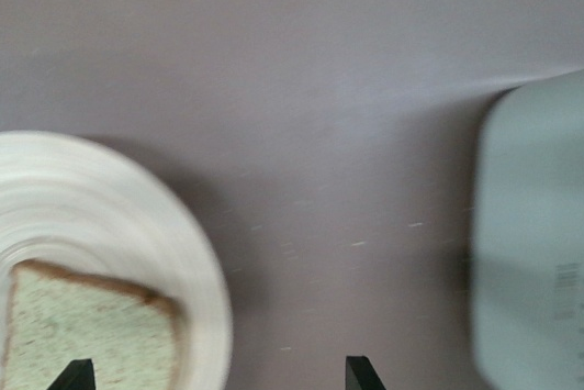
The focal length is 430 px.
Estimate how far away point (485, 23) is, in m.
0.315
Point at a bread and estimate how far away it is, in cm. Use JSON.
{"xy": [68, 315], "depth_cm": 33.6}
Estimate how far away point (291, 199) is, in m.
0.340
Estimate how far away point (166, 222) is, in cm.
30.5
